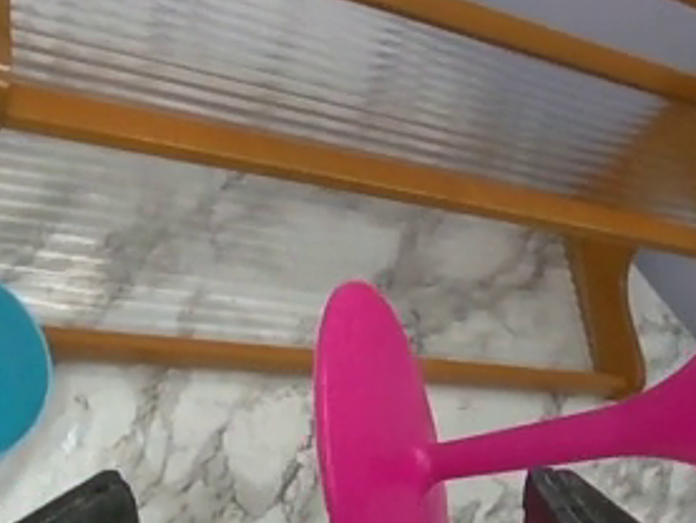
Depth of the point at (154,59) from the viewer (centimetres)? Approximately 65cm
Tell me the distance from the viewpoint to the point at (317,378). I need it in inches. Approximately 6in
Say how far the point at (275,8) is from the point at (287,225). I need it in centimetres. Approximately 16cm
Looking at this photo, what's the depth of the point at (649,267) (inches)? Approximately 33in
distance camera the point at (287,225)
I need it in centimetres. Approximately 66cm
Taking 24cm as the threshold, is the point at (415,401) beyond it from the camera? No
